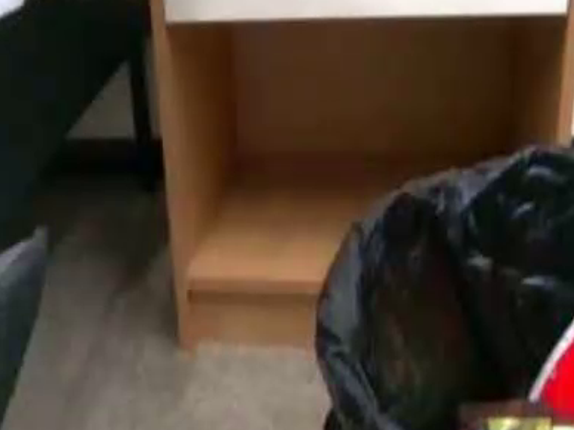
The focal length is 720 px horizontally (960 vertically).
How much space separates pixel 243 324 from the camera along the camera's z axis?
2.687ft

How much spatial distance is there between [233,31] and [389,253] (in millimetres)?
663

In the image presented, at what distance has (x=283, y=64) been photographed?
103.6 cm

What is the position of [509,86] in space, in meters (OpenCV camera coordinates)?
(0.292, -0.127, 0.964)

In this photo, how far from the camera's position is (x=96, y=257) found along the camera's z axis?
989 millimetres

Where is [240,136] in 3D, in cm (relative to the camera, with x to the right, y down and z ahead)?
(-7.1, -8.7, 107.3)

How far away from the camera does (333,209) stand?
916 millimetres

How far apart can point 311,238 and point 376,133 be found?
0.803 feet

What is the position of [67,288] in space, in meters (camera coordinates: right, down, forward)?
(-0.287, 0.072, 0.926)

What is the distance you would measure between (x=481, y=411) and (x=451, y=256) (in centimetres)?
7.6

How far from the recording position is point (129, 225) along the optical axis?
1.053 metres

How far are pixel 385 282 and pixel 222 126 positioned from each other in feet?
1.923

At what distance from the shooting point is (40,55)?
0.677 meters

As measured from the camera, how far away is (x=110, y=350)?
0.822 m

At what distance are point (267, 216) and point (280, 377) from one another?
0.620 feet

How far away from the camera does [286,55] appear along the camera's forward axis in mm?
1031

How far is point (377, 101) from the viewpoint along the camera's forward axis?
3.399 feet

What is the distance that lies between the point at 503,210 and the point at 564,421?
0.331 ft
